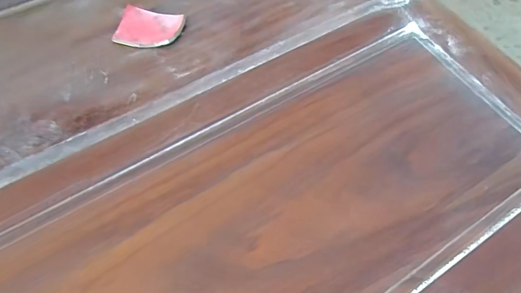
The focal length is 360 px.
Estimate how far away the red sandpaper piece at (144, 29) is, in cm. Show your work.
Opposite edges: (118, 24), (180, 35)
True span ~ 10.1 cm
Span in pixels = sqrt((180 - 118)**2 + (35 - 24)**2) = 63 px
Depth = focal length * true span / span in pixels = 360 * 10.1 / 63 = 57.7 cm
